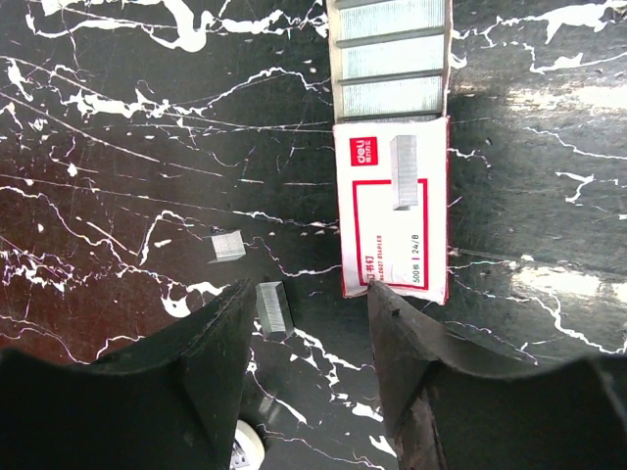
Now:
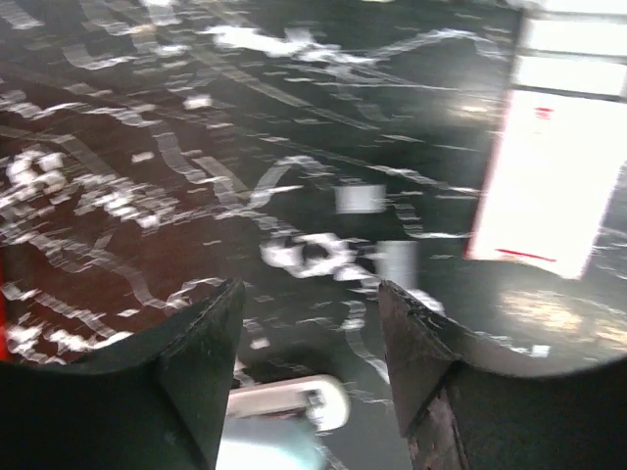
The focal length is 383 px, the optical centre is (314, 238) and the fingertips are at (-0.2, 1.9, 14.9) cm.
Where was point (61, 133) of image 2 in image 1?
out of view
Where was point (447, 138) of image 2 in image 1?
[288, 176]
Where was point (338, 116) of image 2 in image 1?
[191, 167]
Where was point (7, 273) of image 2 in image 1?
out of view
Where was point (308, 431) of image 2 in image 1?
out of view
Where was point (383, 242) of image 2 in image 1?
[259, 285]
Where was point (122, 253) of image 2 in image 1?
[43, 320]
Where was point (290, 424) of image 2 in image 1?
out of view
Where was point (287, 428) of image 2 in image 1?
out of view
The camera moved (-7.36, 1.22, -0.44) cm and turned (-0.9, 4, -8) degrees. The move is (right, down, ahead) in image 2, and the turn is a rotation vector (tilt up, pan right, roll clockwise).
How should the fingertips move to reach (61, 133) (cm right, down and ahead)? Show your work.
Same point in image 1: out of view, so can't triangulate
Estimated depth ≈ 23.1 cm
Right of the camera ≈ -15.5 cm
Down from the camera ≈ -6.4 cm
From the fingertips = (right, down, depth) − fingertips = (-15.5, -6.4, 23.1) − (-0.2, 1.9, 14.9) = (-15.3, -8.3, 8.2) cm
Would the fingertips close on that exact spot? no
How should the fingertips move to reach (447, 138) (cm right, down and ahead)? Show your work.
Same point in image 1: (288, 176)
Lens distortion: small
Without the rotation = (288, 176) rotated by (0.9, -4, 8) degrees = (270, 164)
Shift in x = 270 − 447 = -177 px
Pixels from centre = 270 − 314 = -44 px
Depth = (focal length × move right − pixels from centre × move ahead) / shift = (383 × (-7.36) − (-44) × (-0.44)) / (-177) = (-2818.88 − 19.36) / (-177) = -2838.24 / (-177) = 16.0 cm
Right of the camera = (x − centre x) × depth / focal length = (447 − 314) × 16.0 / 383 = 5.6 cm
Down from the camera = (y − centre y) × depth / focal length = (138 − 238) × 16.0 / 383 = -4.2 cm
From the fingertips = (right, down, depth) − fingertips = (5.6, -4.2, 16.0) − (-0.2, 1.9, 14.9) = (5.8, -6.1, 1.1) cm
Would the fingertips close on that exact spot? no
